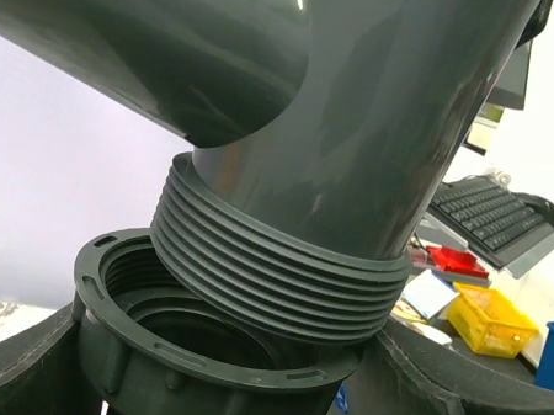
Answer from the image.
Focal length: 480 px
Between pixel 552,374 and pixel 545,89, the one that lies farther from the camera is pixel 545,89.
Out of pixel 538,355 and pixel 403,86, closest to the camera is pixel 403,86.
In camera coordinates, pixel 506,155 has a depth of 3.19 m.
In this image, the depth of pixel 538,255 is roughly 0.75 m.
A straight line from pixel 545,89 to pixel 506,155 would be 0.45 m long.
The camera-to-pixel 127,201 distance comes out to 0.84 m.
